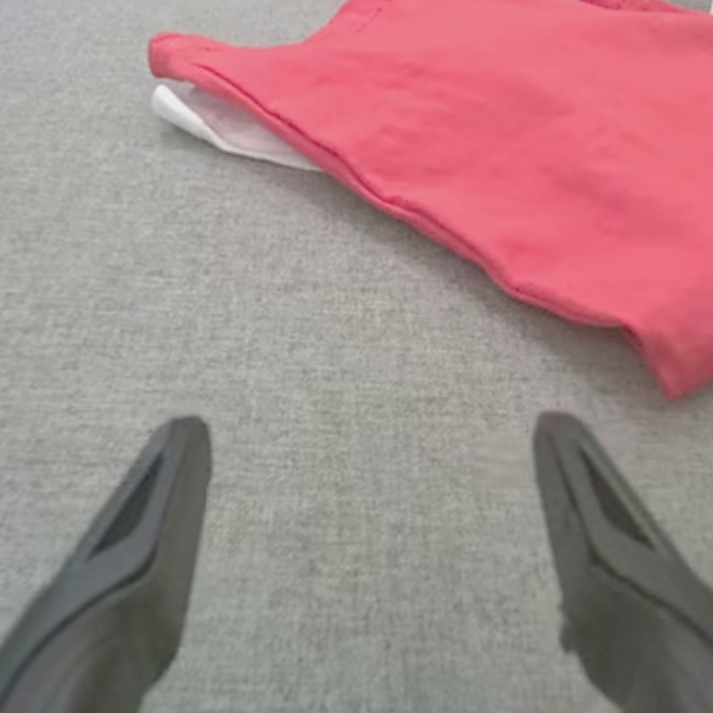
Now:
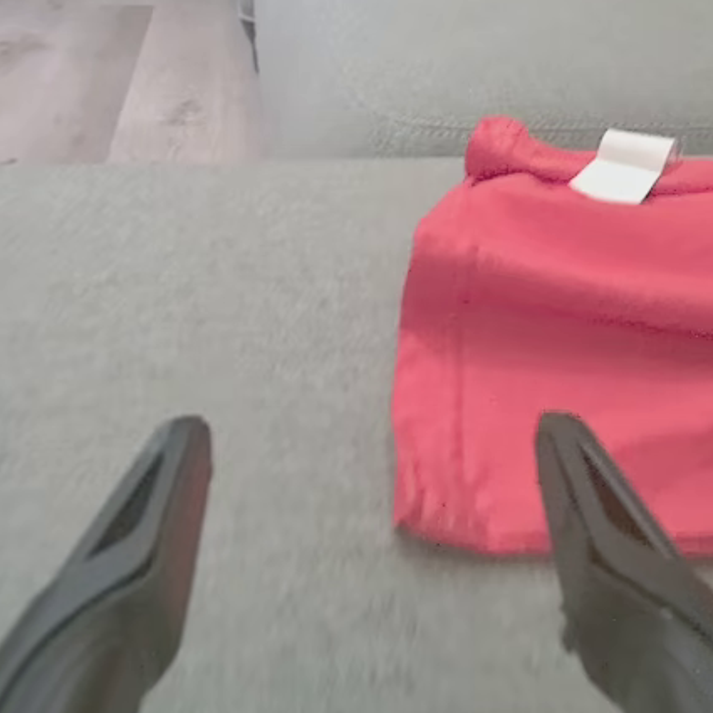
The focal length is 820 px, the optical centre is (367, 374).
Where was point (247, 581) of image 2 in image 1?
[417, 265]
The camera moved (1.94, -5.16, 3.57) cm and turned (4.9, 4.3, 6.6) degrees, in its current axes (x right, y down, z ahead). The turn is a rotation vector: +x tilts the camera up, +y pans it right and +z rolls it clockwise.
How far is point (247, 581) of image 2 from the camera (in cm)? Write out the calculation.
Same point in image 1: (417, 265)
Lens distortion: small
Without the rotation = (417, 265) rotated by (-4.9, -4.3, -6.6) degrees = (347, 334)
Disparity in y = 334 - 581 = -247 px
Pixels from centre = 334 - 374 = -40 px
Depth = (focal length * move down - pixels from centre * move ahead) / disparity = (820 * (-5.16) - (-40) * 3.57) / (-247) = (-4231.2 - (-142.8)) / (-247) = -4088.4 / (-247) = 16.6 cm
